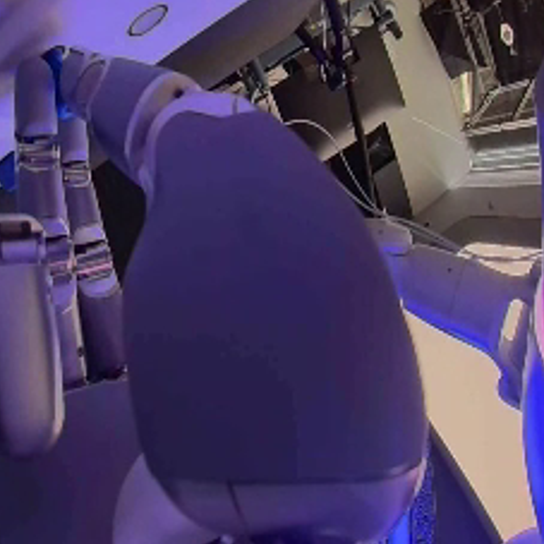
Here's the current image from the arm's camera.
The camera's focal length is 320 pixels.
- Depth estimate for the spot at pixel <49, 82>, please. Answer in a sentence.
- The camera sees the spot at pixel <49, 82> at a depth of 85 millimeters.
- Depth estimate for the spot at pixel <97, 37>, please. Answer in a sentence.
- The camera sees the spot at pixel <97, 37> at a depth of 105 millimeters.
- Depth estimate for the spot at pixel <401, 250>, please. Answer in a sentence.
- The camera sees the spot at pixel <401, 250> at a depth of 505 millimeters.
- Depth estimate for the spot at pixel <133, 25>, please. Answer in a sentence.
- The camera sees the spot at pixel <133, 25> at a depth of 119 millimeters.
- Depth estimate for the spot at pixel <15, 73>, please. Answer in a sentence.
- The camera sees the spot at pixel <15, 73> at a depth of 83 millimeters.
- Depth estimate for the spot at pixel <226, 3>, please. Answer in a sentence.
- The camera sees the spot at pixel <226, 3> at a depth of 188 millimeters.
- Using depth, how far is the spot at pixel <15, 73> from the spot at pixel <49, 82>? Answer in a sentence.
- The distance of the spot at pixel <15, 73> from the spot at pixel <49, 82> is about 18 millimeters.
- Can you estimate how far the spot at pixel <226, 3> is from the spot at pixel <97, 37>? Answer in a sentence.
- The real-world distance between the spot at pixel <97, 37> and the spot at pixel <226, 3> is approximately 116 millimeters.
